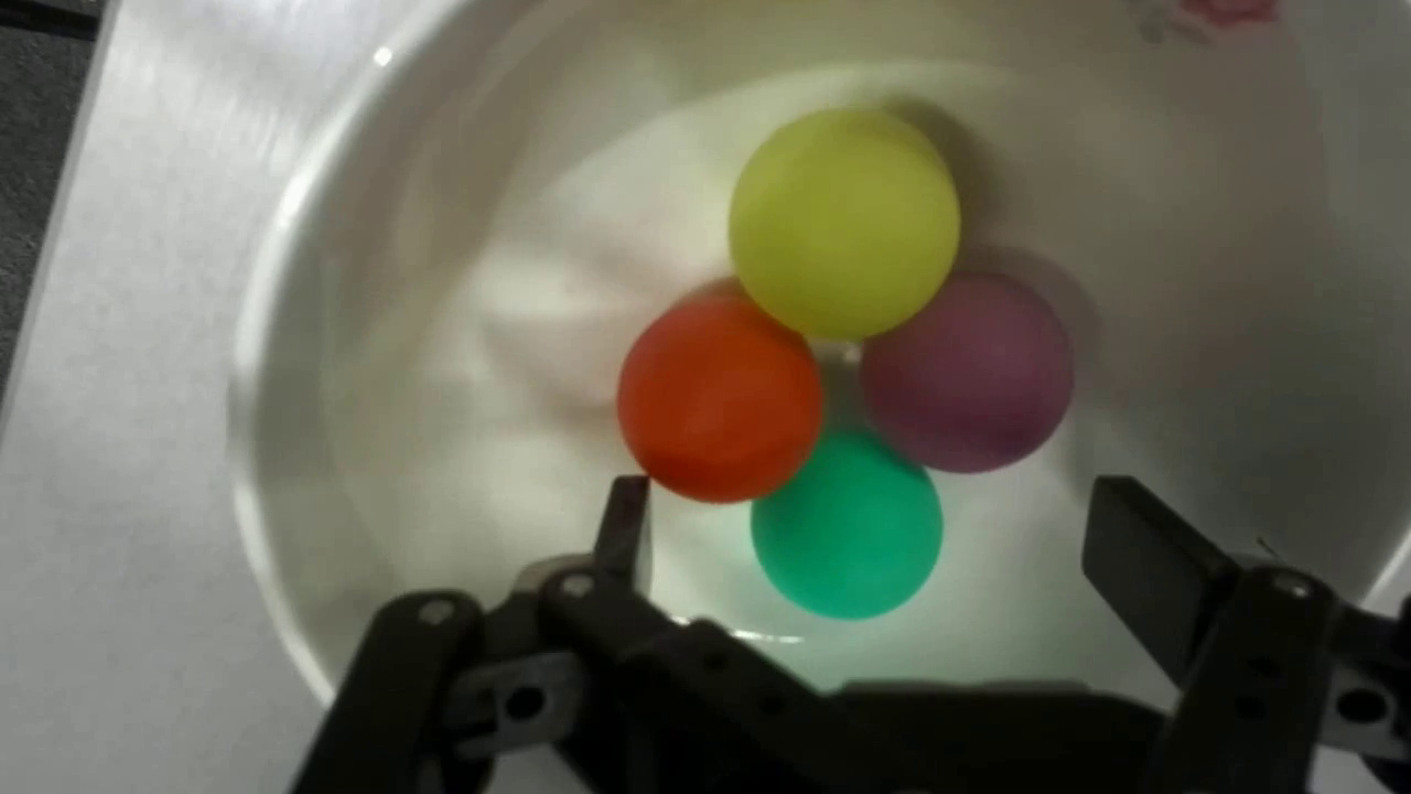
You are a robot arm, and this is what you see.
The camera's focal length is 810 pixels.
Input: Sorting the green ball at pixel x=846, y=527 and the red ball at pixel x=720, y=394 by pixel row counted from the top, largest first, which ends up first in the list: the green ball at pixel x=846, y=527 or the red ball at pixel x=720, y=394?
Output: The green ball
Input: For a loop over y counting up from 0 in top-left-origin pixel coordinates, which is reached first, the purple ball at pixel x=966, y=373 or the green ball at pixel x=846, y=527?
Output: The purple ball
Input: Reading the picture like a line of English text, which of the red ball at pixel x=720, y=394 or the purple ball at pixel x=966, y=373 would you reach last?
Output: The purple ball
